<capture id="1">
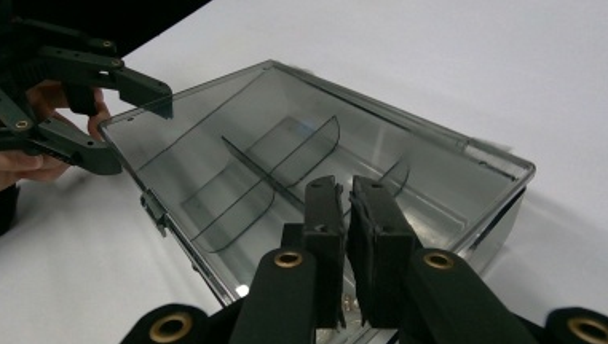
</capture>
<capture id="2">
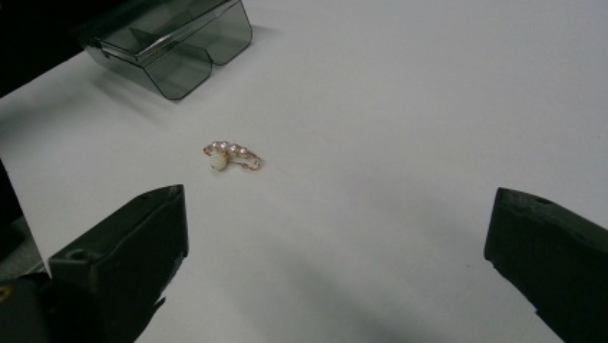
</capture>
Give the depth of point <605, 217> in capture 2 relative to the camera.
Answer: approximately 14.0 centimetres
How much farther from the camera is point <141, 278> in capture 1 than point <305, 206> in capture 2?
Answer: 4.2 centimetres
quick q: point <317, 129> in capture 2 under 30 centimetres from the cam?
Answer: yes
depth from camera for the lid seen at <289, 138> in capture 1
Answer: approximately 25.6 centimetres
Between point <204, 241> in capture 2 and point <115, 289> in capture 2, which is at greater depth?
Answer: point <204, 241> in capture 2
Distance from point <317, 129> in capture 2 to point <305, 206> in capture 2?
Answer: approximately 6.6 centimetres
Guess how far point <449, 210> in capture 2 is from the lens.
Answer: approximately 16.2 centimetres
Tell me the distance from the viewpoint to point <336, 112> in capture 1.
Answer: approximately 22.5 centimetres
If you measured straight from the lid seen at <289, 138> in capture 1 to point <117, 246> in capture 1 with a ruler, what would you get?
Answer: approximately 14.9 centimetres
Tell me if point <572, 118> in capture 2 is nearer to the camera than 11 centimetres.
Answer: no
